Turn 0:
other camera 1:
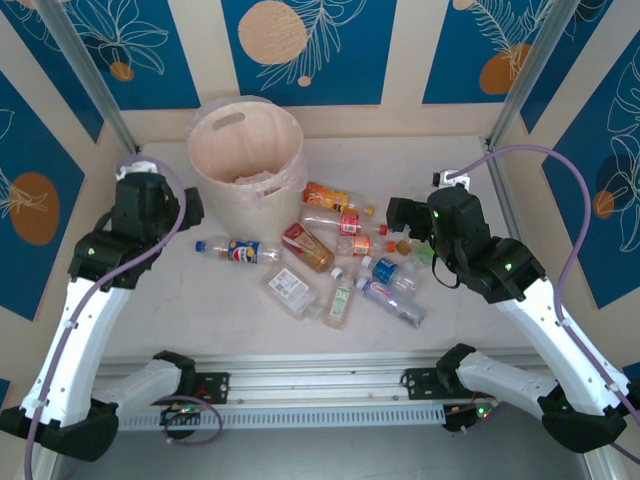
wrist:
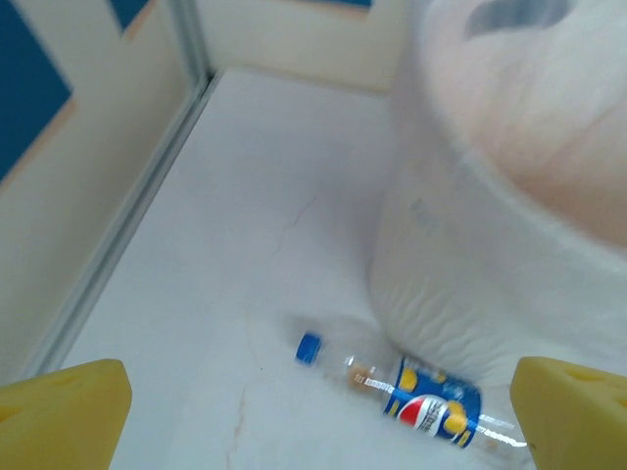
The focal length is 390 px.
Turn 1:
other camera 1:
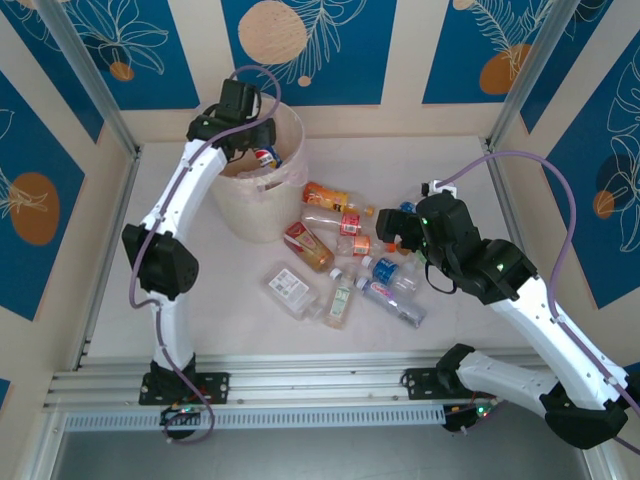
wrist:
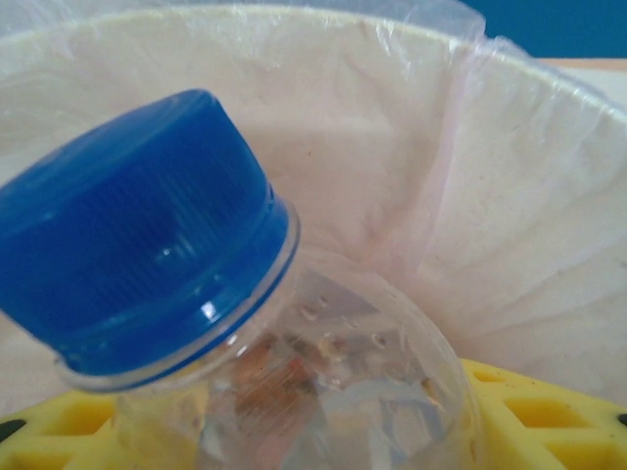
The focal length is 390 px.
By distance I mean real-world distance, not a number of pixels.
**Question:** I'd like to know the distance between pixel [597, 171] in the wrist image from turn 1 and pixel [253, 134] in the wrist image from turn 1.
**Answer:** roughly 101 mm

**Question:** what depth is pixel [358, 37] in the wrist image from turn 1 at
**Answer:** About 97 mm from the camera.

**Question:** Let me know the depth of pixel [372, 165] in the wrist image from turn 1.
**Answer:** Approximately 140 mm.

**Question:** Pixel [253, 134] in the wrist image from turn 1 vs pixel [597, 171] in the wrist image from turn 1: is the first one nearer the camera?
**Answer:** no

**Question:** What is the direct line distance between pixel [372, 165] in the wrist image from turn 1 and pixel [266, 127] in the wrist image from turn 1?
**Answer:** Around 40 mm, point to point.

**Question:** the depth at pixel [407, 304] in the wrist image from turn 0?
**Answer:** Maybe 328 mm.

